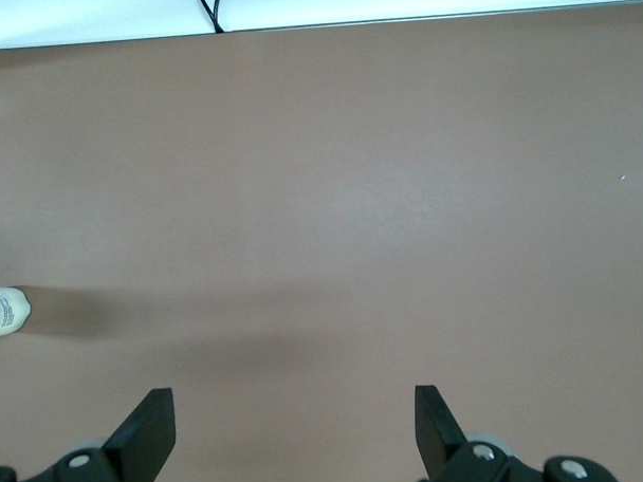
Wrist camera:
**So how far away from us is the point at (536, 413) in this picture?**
The point at (536, 413) sits about 62.0 cm away.

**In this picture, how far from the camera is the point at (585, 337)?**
Roughly 61.8 cm from the viewpoint.

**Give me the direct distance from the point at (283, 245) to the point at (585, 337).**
That's roughly 48.1 cm.

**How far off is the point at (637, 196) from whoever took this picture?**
61.4 cm.

